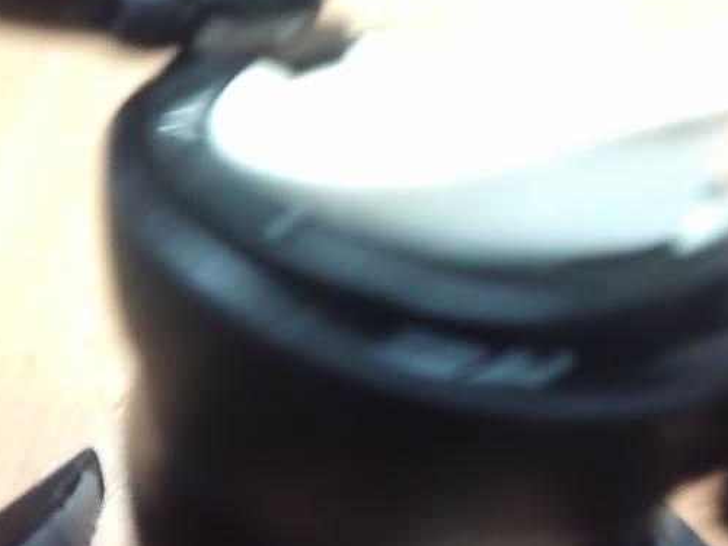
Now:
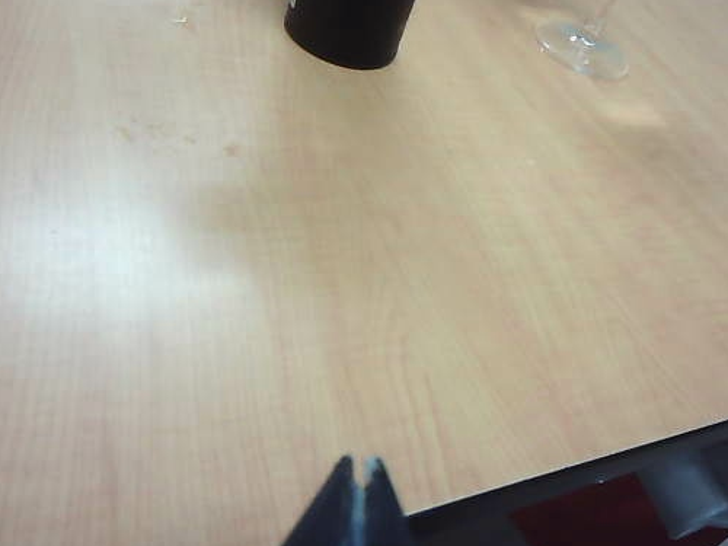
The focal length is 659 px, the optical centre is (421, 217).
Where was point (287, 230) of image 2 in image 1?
out of view
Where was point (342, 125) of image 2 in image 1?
out of view
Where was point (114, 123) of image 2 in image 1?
out of view
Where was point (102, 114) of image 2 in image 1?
out of view
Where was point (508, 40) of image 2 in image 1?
out of view
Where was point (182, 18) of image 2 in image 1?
out of view
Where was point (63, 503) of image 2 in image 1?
out of view
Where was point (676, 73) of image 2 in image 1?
out of view
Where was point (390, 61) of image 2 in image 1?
out of view
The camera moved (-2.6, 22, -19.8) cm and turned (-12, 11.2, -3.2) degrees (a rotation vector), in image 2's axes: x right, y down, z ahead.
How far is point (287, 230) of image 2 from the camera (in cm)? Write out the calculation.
Same point in image 1: out of view, so can't triangulate
Depth ~ 27.3 cm
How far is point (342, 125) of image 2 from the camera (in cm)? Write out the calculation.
Same point in image 1: out of view, so can't triangulate
Depth ~ 33.5 cm
